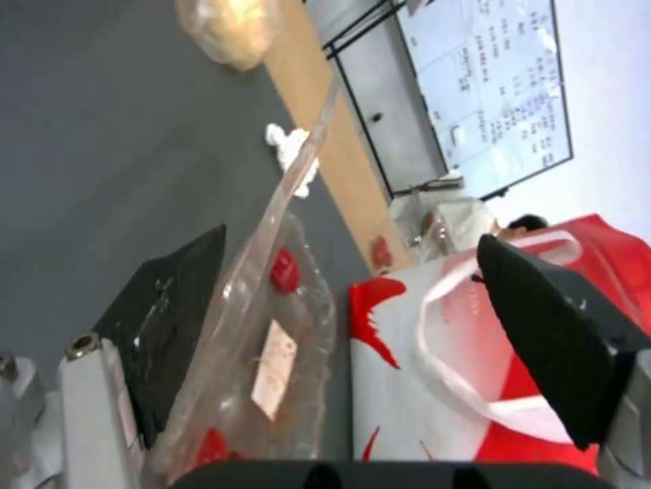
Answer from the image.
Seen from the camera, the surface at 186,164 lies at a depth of 24.2 cm.
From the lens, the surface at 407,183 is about 335.3 cm away.
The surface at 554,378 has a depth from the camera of 8.9 cm.
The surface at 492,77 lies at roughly 258.5 cm from the camera.
